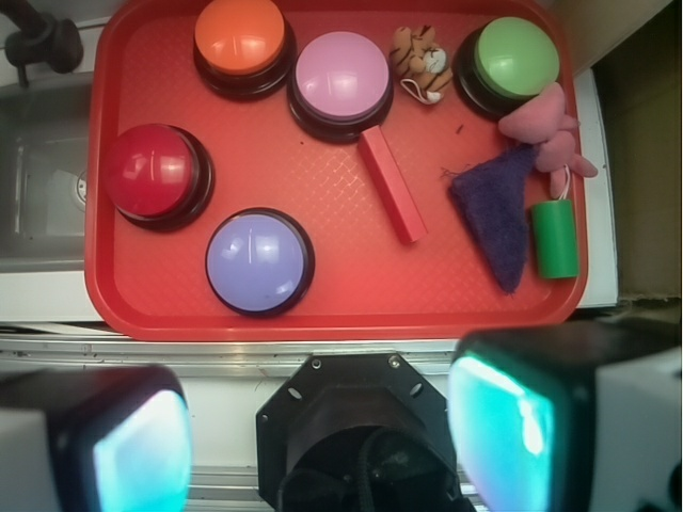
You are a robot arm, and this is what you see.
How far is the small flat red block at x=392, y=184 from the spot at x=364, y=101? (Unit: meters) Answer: 0.06
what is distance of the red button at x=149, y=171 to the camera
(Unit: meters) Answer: 0.26
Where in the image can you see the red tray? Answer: x=342, y=292
